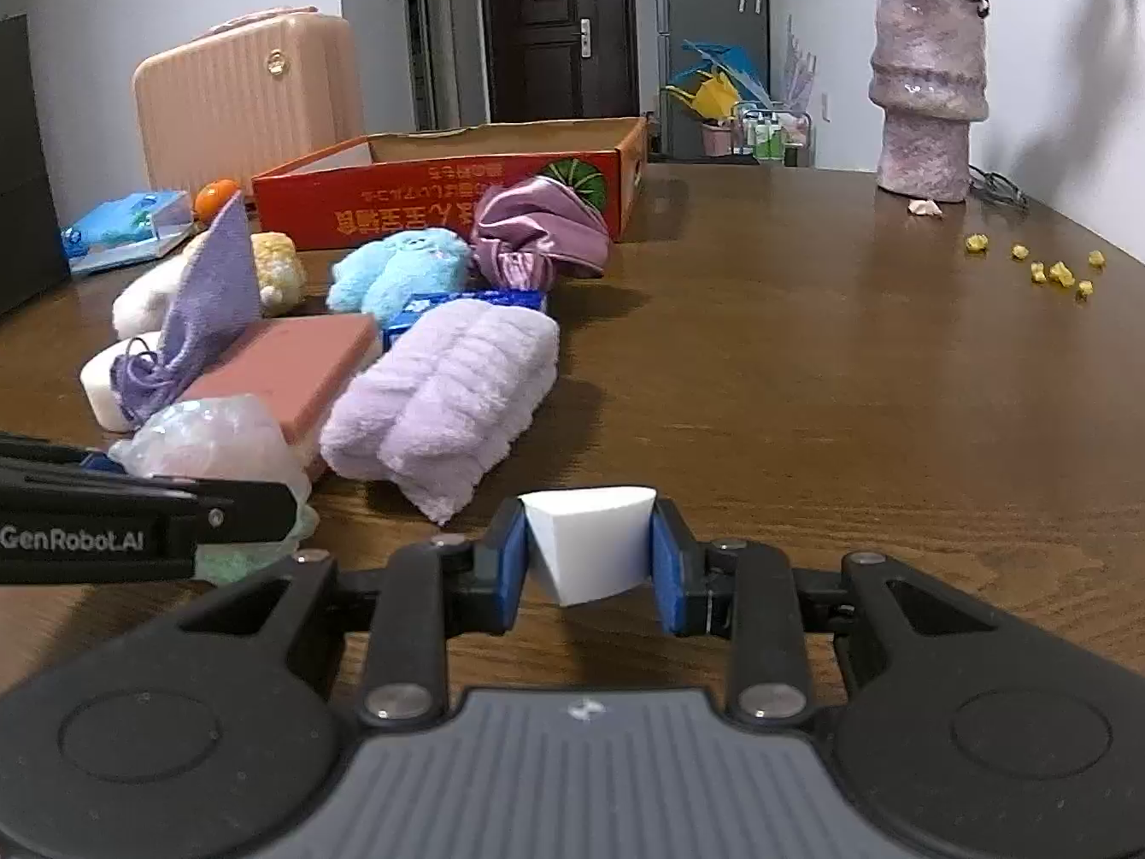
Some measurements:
Query: Looking at this photo, which side of the white sponge wedge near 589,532 holds the pink sponge block near 299,362, right or left?
Result: Left.
Query: Shifting my gaze from the white sponge wedge to the pink sponge block near 299,362 in this shot, do my eyes move right or left?
Result: Left.
Query: If a function returns true when its first argument is nearer the camera, does `check(the white sponge wedge, the pink sponge block near 299,362)` return true?
Result: Yes.
